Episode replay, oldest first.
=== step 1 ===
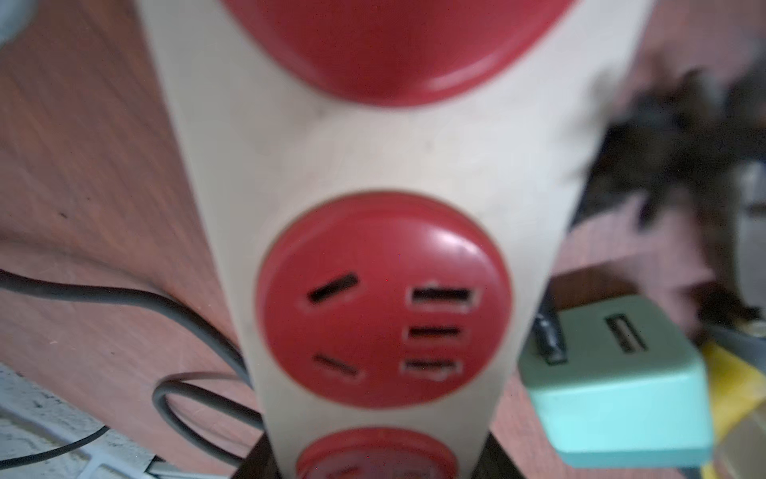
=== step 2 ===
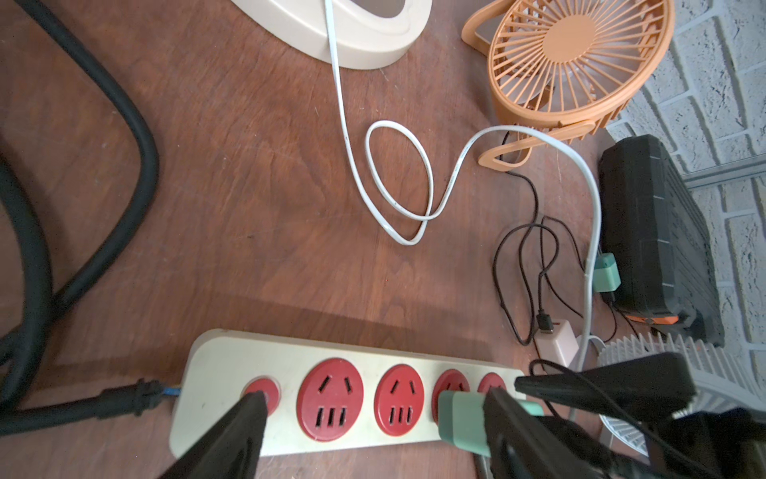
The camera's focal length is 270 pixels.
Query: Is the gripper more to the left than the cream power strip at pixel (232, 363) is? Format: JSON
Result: {"estimate": false}
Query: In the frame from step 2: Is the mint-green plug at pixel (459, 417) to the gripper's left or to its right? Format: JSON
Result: {"estimate": "right"}
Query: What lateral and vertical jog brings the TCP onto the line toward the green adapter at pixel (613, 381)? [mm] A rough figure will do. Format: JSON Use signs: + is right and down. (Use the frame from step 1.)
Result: {"right_mm": 60, "down_mm": -29}
